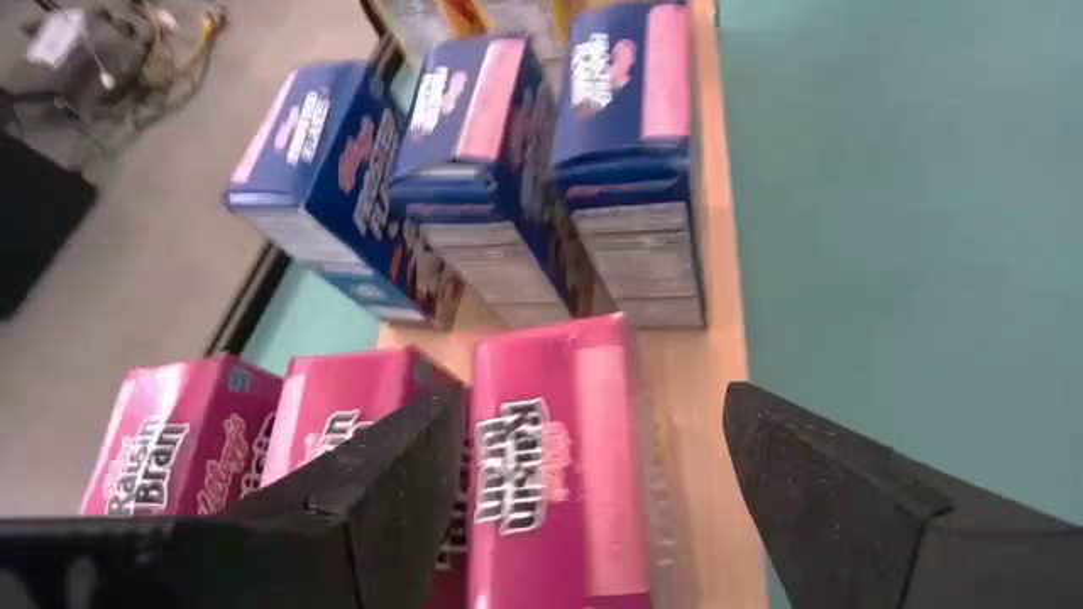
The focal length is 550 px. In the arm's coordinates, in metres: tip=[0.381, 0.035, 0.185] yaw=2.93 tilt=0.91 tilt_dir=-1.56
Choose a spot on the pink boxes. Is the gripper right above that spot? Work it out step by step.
Pink boxes: at (550, 457)
Where the gripper would land: (614, 434)
Gap right in the image: about -0.014 m
Gap up in the image: about -0.005 m
Image right, in the arm's axes = (cos(yaw), sin(yaw)) = (cos(2.93), sin(2.93)) = (-0.978, 0.210)
Image up, in the arm's axes = (-sin(yaw), cos(yaw)) = (-0.210, -0.978)
Move = gap right * image right + gap up * image up = -0.014 * (-0.978, 0.210) + (-0.005) * (-0.210, -0.978) = (0.015, 0.002) m
New position = tip + move = (0.381, 0.035) + (0.015, 0.002) = (0.396, 0.037) m
Distance to move = sqrt(0.015^2 + 0.002^2) = 0.015 m
Lined up (within 0.02 m)? 0.015 < 0.02, so yes
